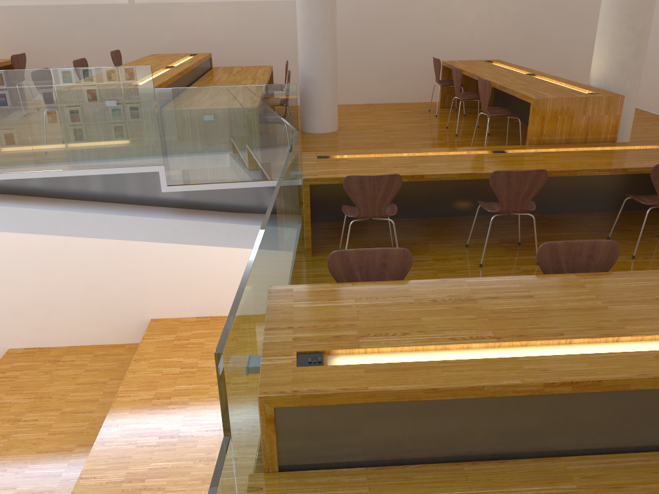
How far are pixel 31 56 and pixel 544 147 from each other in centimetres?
676

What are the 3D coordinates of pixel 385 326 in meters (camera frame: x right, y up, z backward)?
(0.21, -0.30, -2.15)

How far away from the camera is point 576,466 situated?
6.26ft

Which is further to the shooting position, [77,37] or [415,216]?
[77,37]

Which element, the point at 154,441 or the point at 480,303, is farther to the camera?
the point at 154,441

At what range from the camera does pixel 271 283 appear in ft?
9.42

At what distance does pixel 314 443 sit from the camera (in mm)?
1888

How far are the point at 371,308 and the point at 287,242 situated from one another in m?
1.45

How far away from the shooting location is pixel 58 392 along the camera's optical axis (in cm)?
835

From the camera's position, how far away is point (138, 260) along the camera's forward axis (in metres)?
8.95

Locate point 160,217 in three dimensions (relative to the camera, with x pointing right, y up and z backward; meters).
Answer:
(-1.40, 0.25, -4.74)

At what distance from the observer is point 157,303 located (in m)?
9.27

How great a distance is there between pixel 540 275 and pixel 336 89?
435 cm

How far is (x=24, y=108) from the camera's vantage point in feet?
14.0

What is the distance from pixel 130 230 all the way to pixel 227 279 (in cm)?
449

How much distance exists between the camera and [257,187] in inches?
197

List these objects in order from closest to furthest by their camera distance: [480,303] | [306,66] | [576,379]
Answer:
[576,379]
[480,303]
[306,66]

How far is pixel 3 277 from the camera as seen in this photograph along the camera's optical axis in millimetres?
8939

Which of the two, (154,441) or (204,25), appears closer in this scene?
(154,441)

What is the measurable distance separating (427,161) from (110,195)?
267cm

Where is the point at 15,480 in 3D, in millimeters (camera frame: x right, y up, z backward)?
(-3744, -2792, -6811)

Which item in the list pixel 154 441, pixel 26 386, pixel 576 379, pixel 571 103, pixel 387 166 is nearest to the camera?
pixel 576 379

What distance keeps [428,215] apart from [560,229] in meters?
1.07
